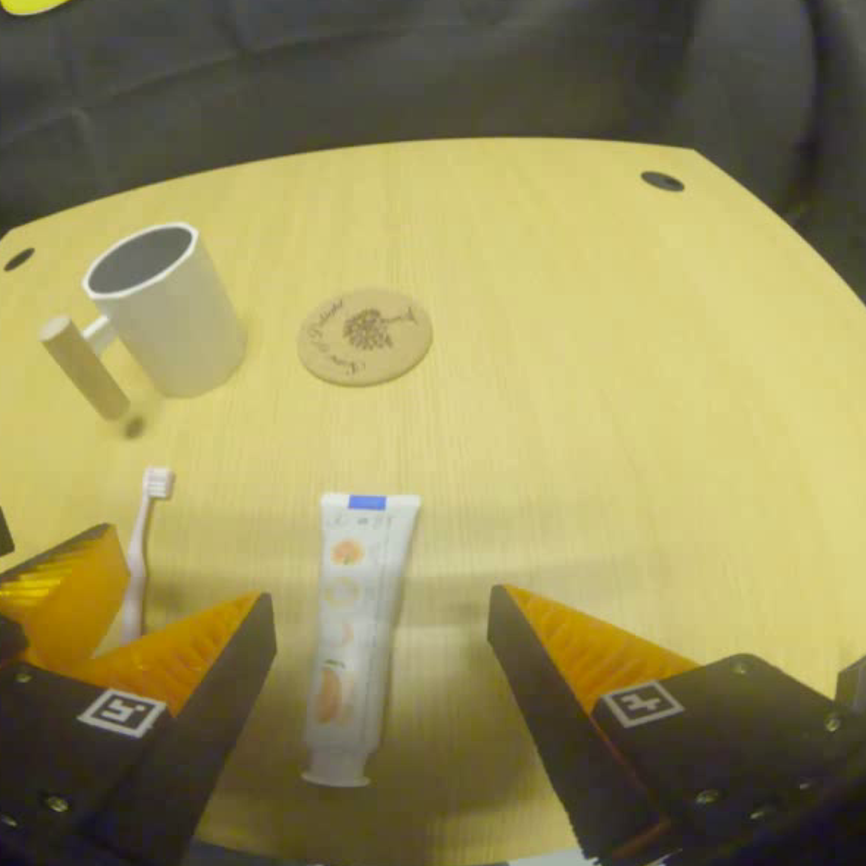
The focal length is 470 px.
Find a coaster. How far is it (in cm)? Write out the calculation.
Location: (367, 328)
Edge pixels: (298, 337), (430, 337)
Span in pixels = 430 - 298 = 132 px
Physical span ≈ 9.2 cm
Distance from the camera = focal length · physical span / span in pixels = 470 · 9.2 / 132 = 32.8 cm
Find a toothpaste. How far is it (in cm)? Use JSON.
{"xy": [367, 521], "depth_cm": 23.6}
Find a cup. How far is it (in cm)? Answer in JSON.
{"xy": [151, 284], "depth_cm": 23.2}
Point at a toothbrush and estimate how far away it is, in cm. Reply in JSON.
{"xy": [159, 482], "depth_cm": 26.3}
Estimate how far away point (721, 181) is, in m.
0.449
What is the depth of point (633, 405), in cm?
26.6
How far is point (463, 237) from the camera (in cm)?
39.5
